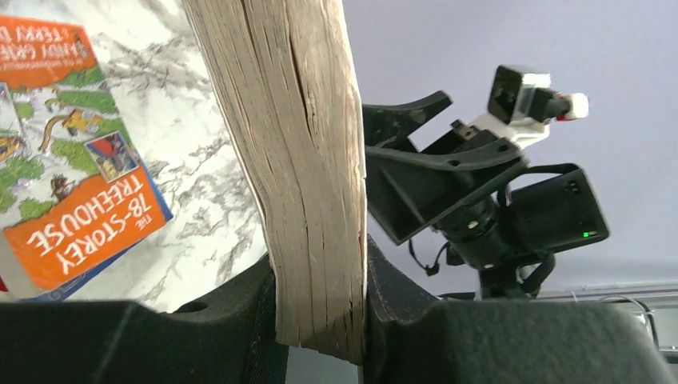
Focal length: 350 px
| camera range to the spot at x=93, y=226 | 28.9 centimeters |
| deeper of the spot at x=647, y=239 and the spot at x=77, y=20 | the spot at x=647, y=239 |
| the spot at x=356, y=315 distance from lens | 10.1 centimeters |
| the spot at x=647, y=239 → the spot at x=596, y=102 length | 28.6 centimeters |
